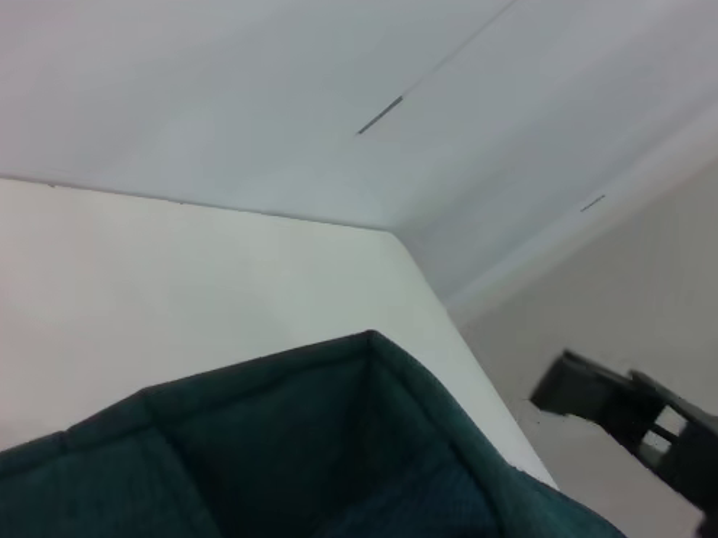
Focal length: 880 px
1. Depth estimate for the point at (601, 464), please.
1.468 m or so.
2. Compared with the point at (502, 109), is the point at (453, 340) farther from the camera?
Yes
3. Can you tell how far the point at (490, 102) is from the camera?
0.731 m, roughly.
4. Need depth of the point at (707, 219) from the camera.
Around 1.417 m.
5. What depth would a depth sensor at the camera report for the point at (87, 290)?
0.464 m from the camera.
